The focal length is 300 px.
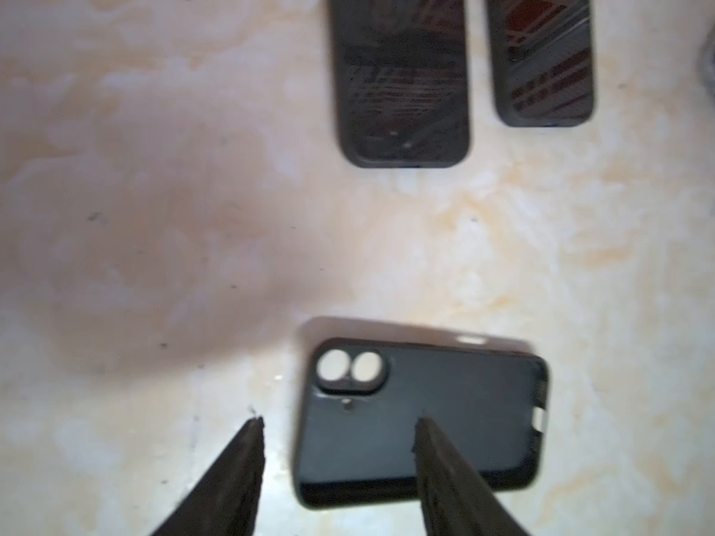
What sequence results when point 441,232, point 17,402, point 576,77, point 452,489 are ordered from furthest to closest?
1. point 576,77
2. point 441,232
3. point 17,402
4. point 452,489

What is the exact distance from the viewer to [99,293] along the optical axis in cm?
11.2

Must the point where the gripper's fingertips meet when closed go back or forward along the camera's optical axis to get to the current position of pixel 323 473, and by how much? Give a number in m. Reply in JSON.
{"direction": "forward", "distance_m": 0.052}

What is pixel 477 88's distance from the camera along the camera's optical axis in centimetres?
17.7

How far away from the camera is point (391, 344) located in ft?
0.523

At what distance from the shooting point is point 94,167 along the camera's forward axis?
0.110 meters

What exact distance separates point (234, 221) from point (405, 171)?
91 mm

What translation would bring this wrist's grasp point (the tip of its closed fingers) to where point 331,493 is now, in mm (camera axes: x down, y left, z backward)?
(53, 6, -54)

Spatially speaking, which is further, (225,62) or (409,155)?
(409,155)

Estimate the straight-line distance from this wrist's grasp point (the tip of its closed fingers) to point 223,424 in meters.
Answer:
0.066

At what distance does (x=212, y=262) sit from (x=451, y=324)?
5.06 inches

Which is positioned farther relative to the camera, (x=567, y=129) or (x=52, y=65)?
(x=567, y=129)

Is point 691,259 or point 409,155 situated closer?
point 409,155

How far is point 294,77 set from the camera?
138 millimetres

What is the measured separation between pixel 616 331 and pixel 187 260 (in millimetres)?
277

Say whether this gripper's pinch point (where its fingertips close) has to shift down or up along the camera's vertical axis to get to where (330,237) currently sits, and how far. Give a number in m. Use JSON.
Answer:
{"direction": "up", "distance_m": 0.064}

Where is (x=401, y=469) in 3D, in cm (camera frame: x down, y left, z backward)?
(9.9, -2.3, -16.1)

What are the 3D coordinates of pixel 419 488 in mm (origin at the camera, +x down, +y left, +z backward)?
(62, -18, -92)

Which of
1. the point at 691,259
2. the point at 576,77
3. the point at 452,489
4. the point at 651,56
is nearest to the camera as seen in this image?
the point at 452,489

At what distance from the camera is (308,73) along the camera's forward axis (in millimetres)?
141

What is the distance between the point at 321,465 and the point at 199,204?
12.7 cm

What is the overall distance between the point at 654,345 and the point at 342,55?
291mm

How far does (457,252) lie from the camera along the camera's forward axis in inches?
6.87

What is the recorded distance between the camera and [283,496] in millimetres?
141

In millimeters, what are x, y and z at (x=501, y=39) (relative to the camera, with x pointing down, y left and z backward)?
(-119, -79, -172)

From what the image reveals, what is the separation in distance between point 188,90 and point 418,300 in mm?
142

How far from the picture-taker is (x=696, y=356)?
26.1cm
